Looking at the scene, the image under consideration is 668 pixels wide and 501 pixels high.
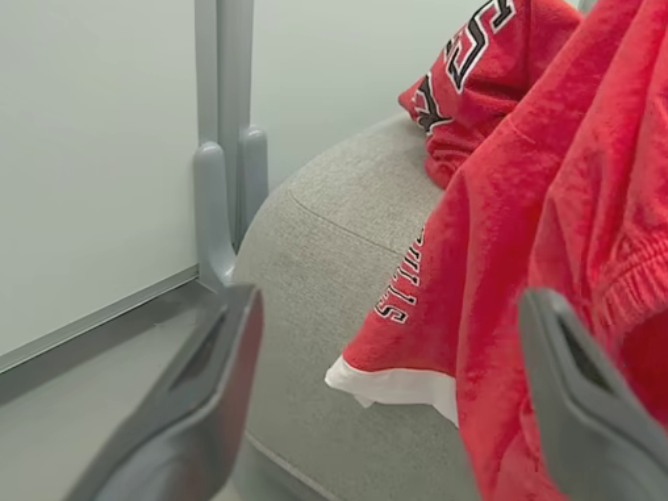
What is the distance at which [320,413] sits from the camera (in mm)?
469

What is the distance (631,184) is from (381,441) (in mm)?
304

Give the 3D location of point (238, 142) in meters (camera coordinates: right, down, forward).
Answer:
(-0.113, -0.132, 0.789)

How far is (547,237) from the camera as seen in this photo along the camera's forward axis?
0.212 metres

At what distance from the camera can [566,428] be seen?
0.082m

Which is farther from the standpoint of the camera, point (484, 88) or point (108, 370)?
point (108, 370)

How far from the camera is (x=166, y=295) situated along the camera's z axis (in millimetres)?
880

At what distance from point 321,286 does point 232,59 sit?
39.2 centimetres

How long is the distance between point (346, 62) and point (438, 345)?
0.629 m

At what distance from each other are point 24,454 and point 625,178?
648 mm

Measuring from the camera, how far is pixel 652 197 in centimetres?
17.0

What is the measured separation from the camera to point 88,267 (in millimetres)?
696

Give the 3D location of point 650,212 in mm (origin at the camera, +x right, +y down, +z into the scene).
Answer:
(87, -11, 170)

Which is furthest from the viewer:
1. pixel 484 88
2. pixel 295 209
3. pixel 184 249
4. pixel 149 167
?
pixel 184 249

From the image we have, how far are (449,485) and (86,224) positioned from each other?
0.457 meters

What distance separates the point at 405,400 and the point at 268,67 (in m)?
0.522

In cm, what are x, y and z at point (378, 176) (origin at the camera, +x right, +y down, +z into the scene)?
(3.4, -5.5, 47.3)

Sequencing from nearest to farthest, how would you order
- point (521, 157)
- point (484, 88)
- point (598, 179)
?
point (598, 179) → point (521, 157) → point (484, 88)

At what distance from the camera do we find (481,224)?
27.3cm

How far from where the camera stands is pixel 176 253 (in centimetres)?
78.7

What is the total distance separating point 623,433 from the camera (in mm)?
74

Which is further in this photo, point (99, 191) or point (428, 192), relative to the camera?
point (99, 191)
